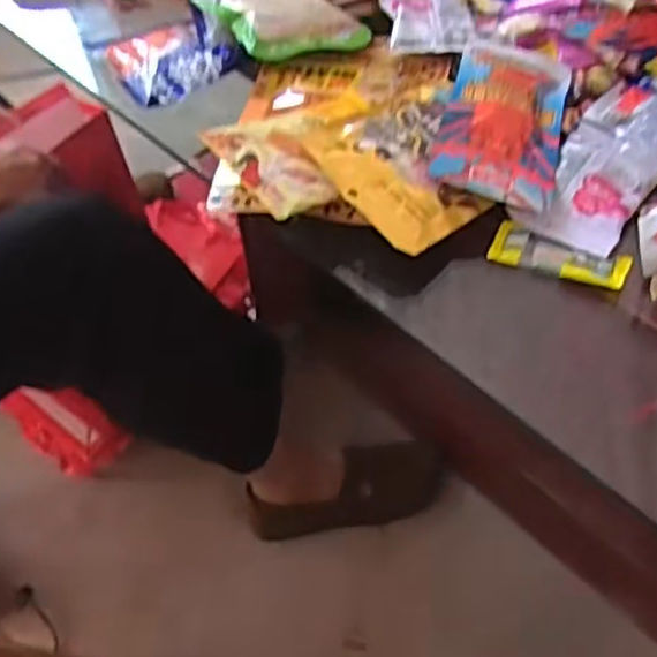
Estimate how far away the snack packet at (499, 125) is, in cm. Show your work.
Endpoints: (528, 50), (485, 197)
Real size ≈ 12.8 cm
Size in pixels = sqrt((528 - 485)^2 + (197 - 50)^2) = 153 px
Focal length ≈ 810 px
Depth = focal length * real size / size in pixels = 810 * 12.8 / 153 = 67.8 cm
